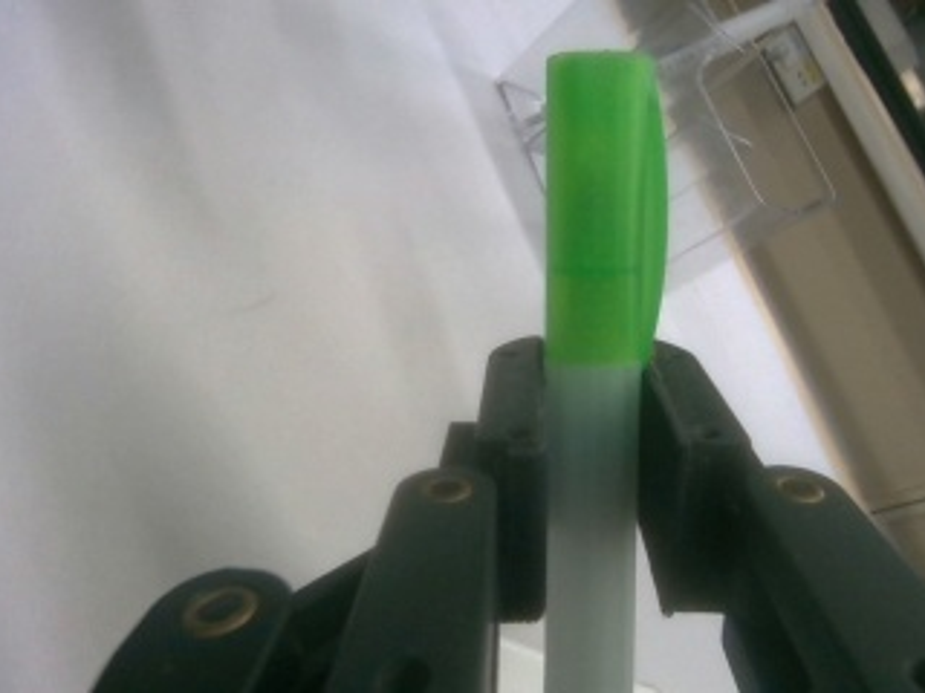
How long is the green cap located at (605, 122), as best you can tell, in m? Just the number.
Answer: 0.039
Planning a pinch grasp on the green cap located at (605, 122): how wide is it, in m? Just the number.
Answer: 0.017
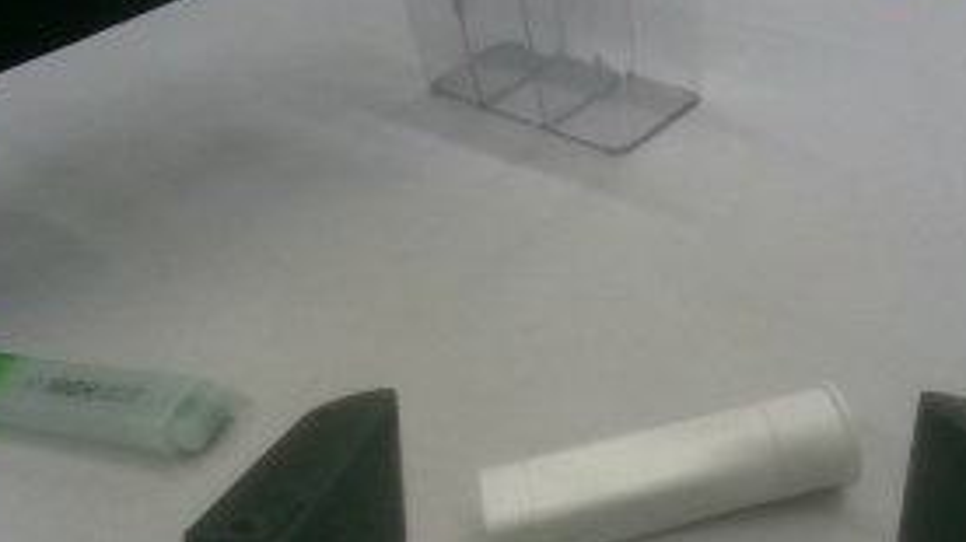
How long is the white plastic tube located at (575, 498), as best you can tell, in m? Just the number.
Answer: 0.087
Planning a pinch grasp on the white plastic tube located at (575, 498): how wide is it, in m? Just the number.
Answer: 0.023
